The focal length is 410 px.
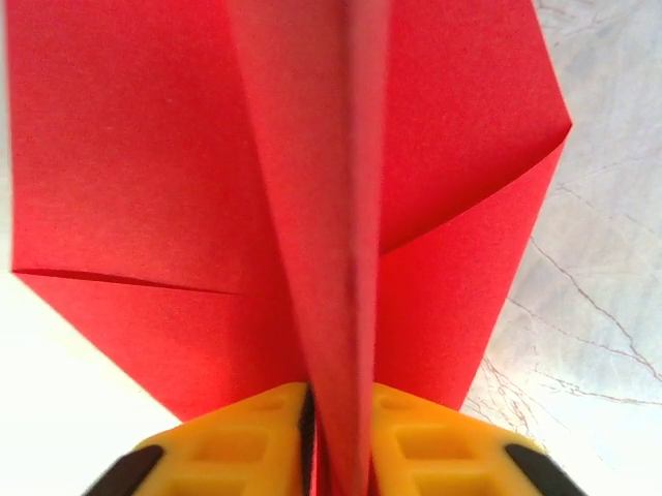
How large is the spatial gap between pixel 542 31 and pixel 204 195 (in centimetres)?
6.6

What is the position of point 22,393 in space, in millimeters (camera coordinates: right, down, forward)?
(-67, 32, 89)

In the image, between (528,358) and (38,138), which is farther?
(528,358)

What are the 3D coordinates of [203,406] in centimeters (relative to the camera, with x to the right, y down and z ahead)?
(-2.8, 3.6, 9.2)

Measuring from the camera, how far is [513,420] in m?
0.098

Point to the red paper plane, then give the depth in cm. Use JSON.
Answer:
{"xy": [156, 155], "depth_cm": 7.2}

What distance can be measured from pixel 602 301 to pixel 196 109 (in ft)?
0.300

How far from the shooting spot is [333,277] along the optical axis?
0.256 ft

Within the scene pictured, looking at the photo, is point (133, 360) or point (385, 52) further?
point (133, 360)

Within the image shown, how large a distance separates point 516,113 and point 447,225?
0.91 inches

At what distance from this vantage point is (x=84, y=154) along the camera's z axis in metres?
0.071

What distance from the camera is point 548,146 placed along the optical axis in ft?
0.242

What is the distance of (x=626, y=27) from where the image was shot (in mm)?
69

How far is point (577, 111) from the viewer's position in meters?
0.073

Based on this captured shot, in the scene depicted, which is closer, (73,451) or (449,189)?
(449,189)

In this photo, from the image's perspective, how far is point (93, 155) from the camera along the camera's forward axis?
71 millimetres

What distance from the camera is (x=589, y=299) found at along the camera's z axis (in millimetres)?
87
